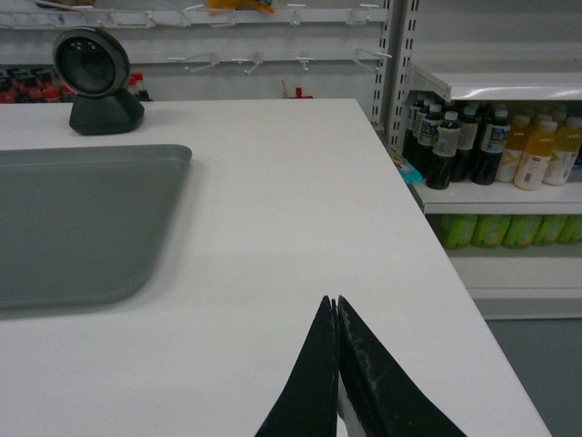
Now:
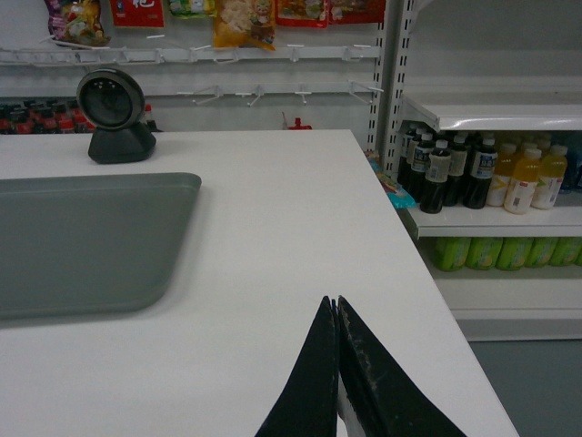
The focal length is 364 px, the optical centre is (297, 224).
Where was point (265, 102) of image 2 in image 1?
[264, 70]
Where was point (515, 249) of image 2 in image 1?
[523, 227]
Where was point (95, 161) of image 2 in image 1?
[76, 132]
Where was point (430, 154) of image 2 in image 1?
[438, 126]
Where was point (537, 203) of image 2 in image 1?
[549, 179]
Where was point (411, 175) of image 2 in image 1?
[417, 149]
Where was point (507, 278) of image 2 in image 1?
[514, 256]
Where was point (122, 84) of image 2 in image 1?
[102, 44]
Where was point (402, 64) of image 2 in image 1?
[410, 28]
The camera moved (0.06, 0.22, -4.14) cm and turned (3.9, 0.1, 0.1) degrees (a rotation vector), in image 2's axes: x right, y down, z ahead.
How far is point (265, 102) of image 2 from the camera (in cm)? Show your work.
In image 1: (264, 70)
Lens distortion: small
Without the rotation = (264, 70) rotated by (-3.9, -0.1, -0.1) degrees = (264, 98)
Disparity in y = 98 - 102 = -4 px, too small to triangulate
Depth by eye ≈ 118.0 cm
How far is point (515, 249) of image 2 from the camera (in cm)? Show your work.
In image 1: (523, 227)
Lens distortion: small
Without the rotation = (523, 227) rotated by (-3.9, -0.1, -0.1) degrees = (523, 251)
Disparity in x = 523 - 515 = 8 px, too small to triangulate
Depth by eye ≈ 120.8 cm
